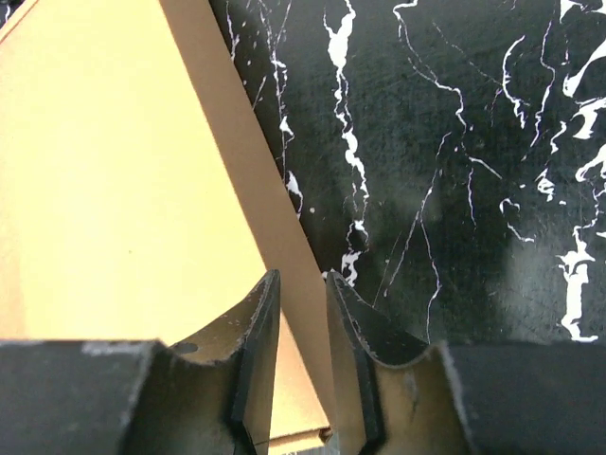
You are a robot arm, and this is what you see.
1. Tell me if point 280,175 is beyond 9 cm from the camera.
Yep
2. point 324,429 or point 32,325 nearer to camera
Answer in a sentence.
I'd say point 324,429.
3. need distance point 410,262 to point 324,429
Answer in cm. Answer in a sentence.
It's about 9.0 cm.
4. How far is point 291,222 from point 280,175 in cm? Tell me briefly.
roughly 3.4 cm
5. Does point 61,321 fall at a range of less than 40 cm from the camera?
Yep
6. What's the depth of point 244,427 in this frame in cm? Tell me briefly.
6.7 cm.
